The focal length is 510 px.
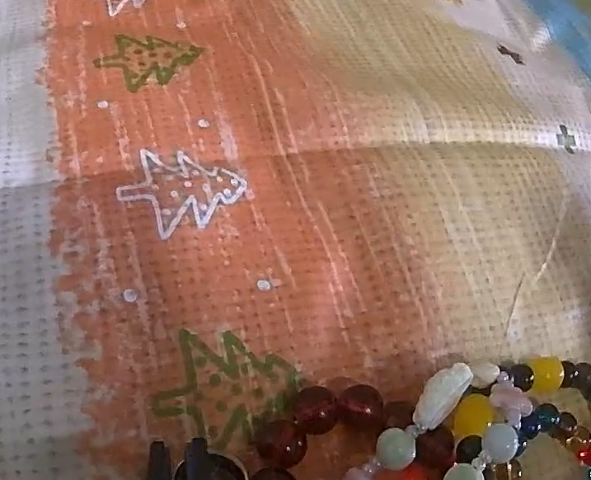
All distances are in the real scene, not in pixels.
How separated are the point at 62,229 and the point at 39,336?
0.035 m

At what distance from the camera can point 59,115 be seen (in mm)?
165

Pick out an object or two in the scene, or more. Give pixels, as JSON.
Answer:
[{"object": "thin metal ring", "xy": [177, 476]}]

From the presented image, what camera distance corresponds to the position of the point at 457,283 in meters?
0.166

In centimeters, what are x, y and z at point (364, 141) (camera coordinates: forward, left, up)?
(18.9, -2.7, 3.7)

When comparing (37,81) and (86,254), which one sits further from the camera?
(37,81)

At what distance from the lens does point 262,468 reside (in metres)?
0.118

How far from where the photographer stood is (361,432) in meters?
0.132

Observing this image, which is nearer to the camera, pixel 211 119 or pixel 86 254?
pixel 86 254

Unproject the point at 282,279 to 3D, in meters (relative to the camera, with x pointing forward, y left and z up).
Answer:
(0.151, 0.004, -0.012)

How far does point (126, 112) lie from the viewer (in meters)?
0.172

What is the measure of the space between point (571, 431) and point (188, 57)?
197 millimetres

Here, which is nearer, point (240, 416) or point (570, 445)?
point (240, 416)

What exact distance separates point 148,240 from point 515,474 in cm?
13.3

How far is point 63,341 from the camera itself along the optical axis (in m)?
0.122

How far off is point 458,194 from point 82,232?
134 millimetres

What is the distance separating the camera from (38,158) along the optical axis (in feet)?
0.501

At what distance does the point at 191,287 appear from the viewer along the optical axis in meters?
0.142
